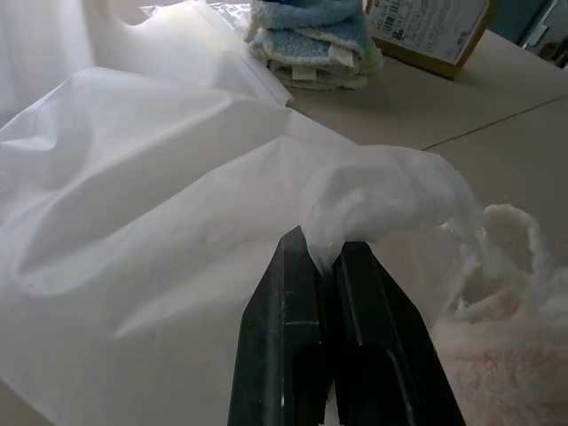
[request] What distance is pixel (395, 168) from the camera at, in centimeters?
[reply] 9.2
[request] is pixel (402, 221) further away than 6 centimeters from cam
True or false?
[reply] True.
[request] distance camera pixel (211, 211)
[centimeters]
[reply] 11.4
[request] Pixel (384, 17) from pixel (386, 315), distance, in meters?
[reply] 0.424
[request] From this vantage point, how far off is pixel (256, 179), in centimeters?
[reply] 12.1
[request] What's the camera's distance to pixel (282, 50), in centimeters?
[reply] 31.1
